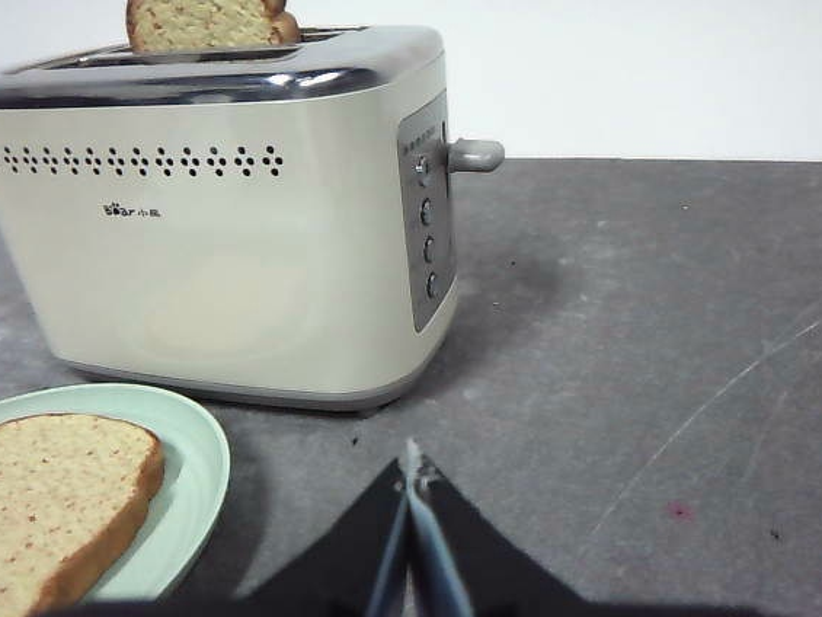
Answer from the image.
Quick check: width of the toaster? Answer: about 24.1 centimetres
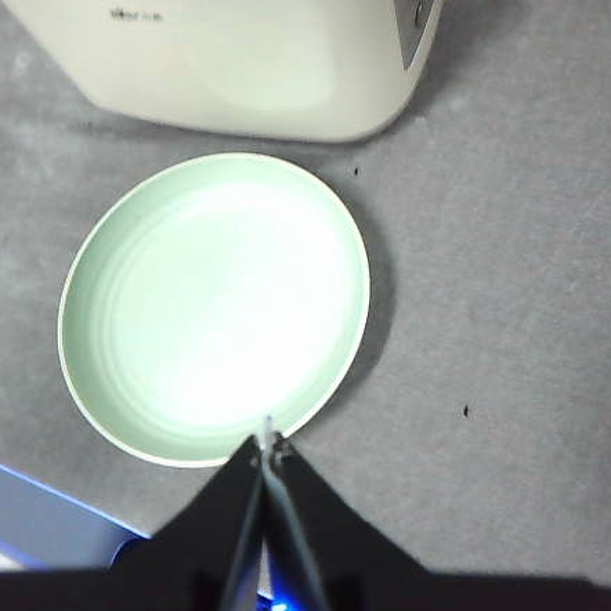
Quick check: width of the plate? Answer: about 19.4 centimetres
